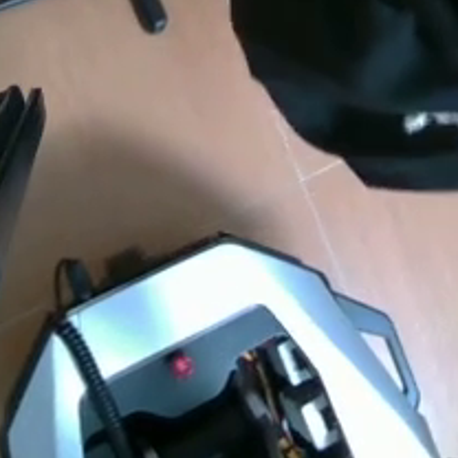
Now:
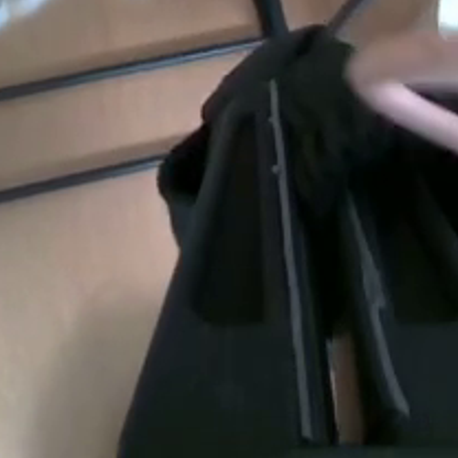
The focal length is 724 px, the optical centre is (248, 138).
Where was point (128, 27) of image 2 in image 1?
out of view
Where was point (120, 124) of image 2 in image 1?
out of view
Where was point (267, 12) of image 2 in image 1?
out of view
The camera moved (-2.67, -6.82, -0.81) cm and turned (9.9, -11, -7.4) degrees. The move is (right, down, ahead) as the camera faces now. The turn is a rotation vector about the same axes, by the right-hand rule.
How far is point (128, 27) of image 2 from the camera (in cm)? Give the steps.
Match in image 1: out of view, so can't triangulate
Estimated depth: about 125.7 cm
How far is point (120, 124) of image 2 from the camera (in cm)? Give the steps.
Match in image 1: out of view, so can't triangulate
Estimated depth: about 121.7 cm
